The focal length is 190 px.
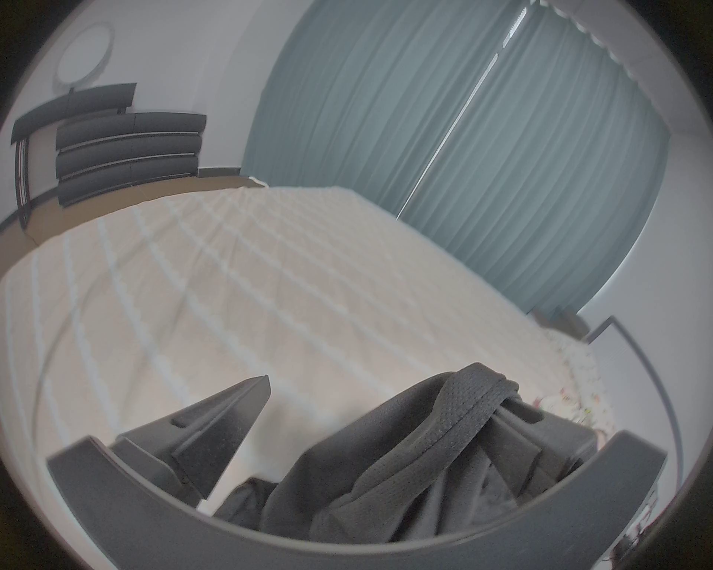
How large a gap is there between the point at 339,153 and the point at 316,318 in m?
1.440

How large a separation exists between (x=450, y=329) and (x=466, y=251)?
3.466 feet

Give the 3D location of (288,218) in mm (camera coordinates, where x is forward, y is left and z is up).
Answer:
(472, 175, 172)

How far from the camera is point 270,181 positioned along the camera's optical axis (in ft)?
5.275

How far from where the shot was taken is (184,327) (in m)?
0.174

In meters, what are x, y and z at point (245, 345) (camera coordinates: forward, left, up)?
(0.200, 0.127, -0.070)

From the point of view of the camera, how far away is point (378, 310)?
0.355m

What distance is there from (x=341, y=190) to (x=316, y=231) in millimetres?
622

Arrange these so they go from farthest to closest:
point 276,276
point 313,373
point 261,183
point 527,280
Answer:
point 261,183 → point 527,280 → point 276,276 → point 313,373

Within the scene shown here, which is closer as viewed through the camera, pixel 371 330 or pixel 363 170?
pixel 371 330

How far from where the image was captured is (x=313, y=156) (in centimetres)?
135.6

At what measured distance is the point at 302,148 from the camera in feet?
4.450

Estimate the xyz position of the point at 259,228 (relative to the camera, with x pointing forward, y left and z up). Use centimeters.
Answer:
(38.2, 20.7, 12.2)

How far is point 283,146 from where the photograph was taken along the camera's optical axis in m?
1.405

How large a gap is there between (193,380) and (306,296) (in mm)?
194

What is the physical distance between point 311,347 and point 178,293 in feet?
0.633

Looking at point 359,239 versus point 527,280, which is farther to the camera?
point 527,280

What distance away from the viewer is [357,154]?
1236 mm

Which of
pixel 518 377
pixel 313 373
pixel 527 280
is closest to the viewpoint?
pixel 313 373

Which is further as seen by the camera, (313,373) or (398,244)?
(398,244)

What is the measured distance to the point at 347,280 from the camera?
38.2 cm

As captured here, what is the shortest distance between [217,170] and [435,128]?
1906 mm

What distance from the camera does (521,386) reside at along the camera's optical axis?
1.214 feet
